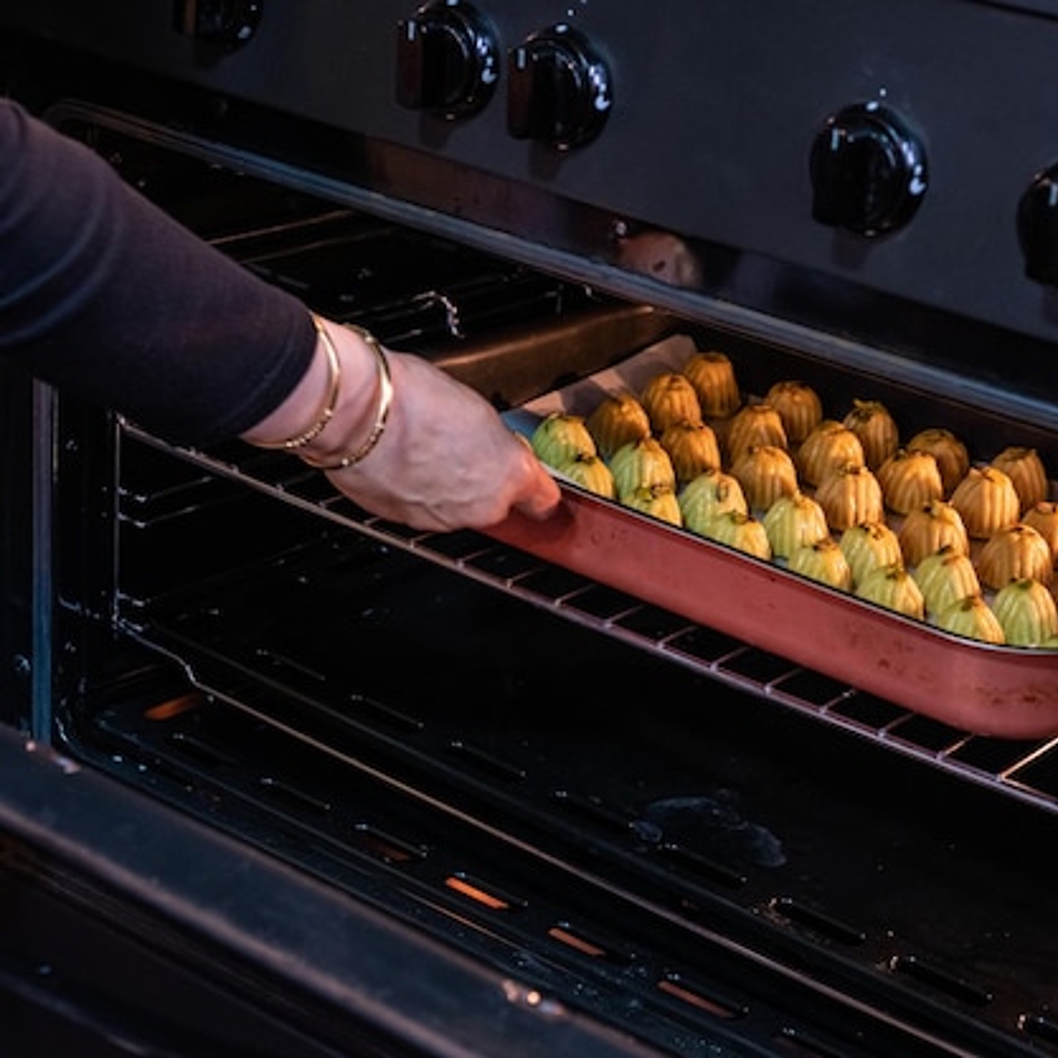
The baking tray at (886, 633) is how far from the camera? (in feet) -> 5.3 ft
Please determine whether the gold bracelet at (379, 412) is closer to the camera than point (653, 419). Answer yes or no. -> yes
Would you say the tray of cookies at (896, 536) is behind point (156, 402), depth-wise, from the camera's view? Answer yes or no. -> yes
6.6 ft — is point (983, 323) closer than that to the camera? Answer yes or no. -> yes
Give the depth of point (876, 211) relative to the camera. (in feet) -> 4.8 ft
